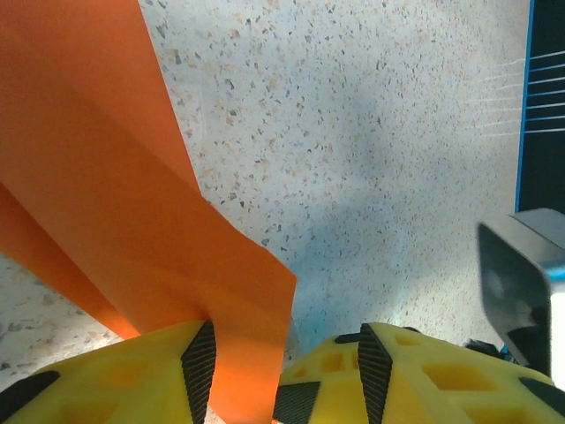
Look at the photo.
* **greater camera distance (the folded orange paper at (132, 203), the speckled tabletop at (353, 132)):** The speckled tabletop.
